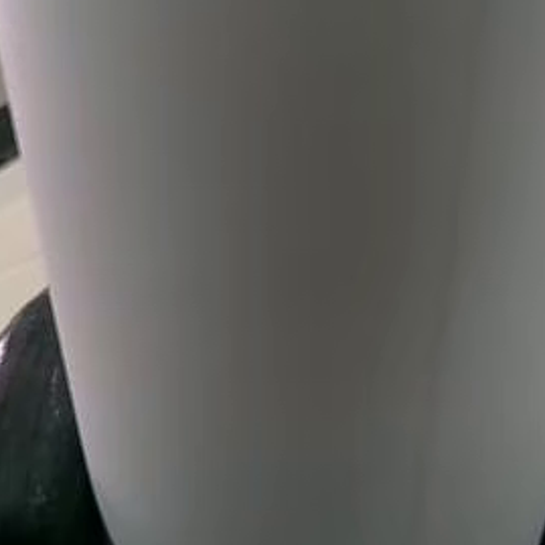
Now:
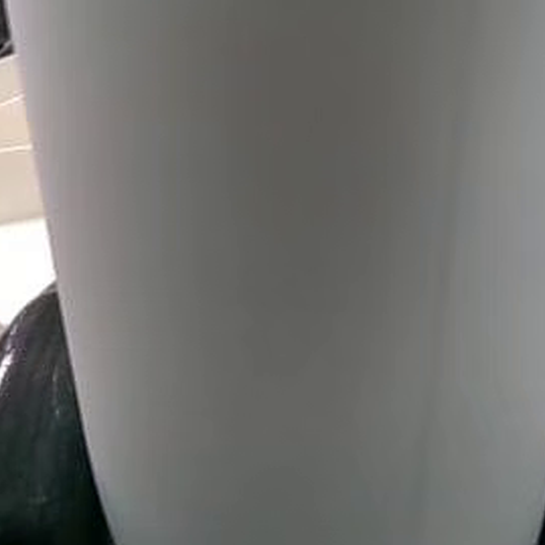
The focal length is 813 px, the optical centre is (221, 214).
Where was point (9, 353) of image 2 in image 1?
on the gripper
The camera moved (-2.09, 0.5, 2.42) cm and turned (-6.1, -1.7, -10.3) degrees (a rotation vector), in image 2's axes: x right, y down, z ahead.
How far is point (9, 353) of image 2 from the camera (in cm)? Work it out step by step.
Same point in image 1: it moves with the camera, so can't triangulate
Estimated depth ≈ 6.7 cm
